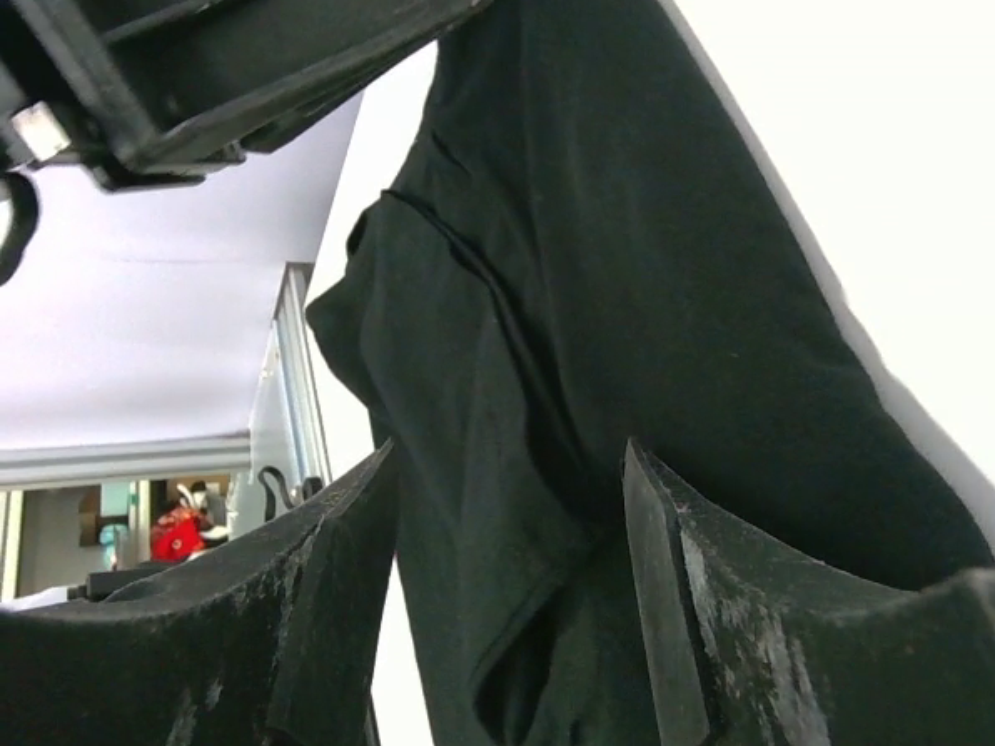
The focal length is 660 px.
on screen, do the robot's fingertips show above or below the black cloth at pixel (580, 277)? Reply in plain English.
In the photo, the robot's fingertips are below the black cloth at pixel (580, 277).

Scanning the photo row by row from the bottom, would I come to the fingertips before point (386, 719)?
No.

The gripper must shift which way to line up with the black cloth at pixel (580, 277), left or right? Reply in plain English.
From the hand's current position, the black cloth is to the right.

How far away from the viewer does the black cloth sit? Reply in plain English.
From the viewpoint of this photo, the black cloth is 17.1cm away.

